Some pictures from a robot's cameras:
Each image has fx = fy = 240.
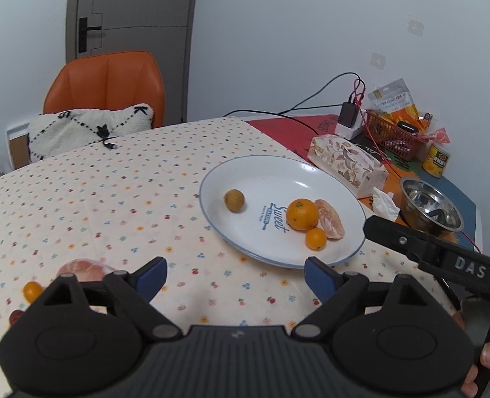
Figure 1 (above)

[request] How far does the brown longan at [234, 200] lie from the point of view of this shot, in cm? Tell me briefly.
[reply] Its depth is about 29.1 centimetres.
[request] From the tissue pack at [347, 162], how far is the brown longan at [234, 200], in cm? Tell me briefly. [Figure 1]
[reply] Approximately 21.6 centimetres.
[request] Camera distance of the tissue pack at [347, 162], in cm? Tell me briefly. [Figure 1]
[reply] Looks like 38.2 centimetres.
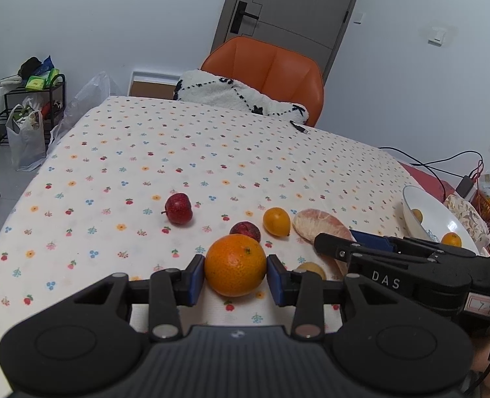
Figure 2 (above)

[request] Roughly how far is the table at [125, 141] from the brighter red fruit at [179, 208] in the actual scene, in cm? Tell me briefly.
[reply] Estimated: 15.3 centimetres.
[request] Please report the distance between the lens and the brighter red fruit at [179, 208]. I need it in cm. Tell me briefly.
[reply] I'd estimate 19.1 centimetres.
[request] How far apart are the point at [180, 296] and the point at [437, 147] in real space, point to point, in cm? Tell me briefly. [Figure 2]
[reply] Close to 119.7 centimetres.
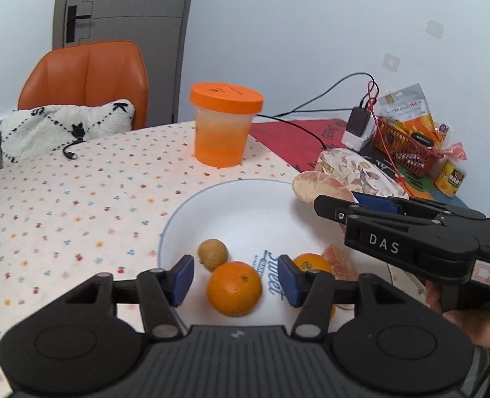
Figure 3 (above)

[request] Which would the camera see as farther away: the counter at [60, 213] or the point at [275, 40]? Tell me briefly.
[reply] The point at [275, 40], by depth.
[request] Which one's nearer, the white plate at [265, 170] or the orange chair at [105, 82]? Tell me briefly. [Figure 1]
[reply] The nearer one is the white plate.
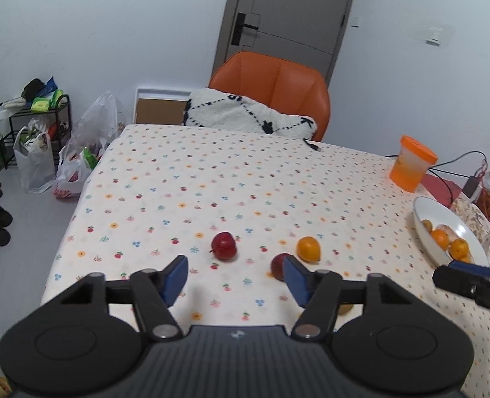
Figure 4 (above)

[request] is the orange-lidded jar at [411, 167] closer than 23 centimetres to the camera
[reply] No
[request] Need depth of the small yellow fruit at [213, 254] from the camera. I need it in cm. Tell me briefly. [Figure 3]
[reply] Approximately 19.4 centimetres.
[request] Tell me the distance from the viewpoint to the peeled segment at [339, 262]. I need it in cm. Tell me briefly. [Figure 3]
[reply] The depth is 21.3 centimetres.
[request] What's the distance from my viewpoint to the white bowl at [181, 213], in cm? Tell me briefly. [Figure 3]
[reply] Roughly 21.0 centimetres.
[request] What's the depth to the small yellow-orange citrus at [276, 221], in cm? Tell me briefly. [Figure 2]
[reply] Roughly 21.6 centimetres.
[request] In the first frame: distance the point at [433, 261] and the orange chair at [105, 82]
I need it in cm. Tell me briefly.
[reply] They're about 100.0 centimetres apart.
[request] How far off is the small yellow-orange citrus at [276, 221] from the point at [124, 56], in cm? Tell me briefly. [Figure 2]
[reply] Straight line: 163.7 centimetres.
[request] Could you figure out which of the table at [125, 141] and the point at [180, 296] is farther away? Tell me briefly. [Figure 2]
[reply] The table at [125, 141] is farther.
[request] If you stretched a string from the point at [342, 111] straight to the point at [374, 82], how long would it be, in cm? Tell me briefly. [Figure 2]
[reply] About 33.3 centimetres, straight-line.
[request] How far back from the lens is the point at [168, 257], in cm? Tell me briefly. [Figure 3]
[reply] I'd say 17.3 centimetres.
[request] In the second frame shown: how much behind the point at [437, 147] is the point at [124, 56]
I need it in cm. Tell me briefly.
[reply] The gap is 43.3 centimetres.
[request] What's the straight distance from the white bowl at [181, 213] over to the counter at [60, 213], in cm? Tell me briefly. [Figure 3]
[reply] That's roughly 15.7 centimetres.
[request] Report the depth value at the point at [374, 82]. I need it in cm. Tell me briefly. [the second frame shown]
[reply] The depth is 120.2 centimetres.
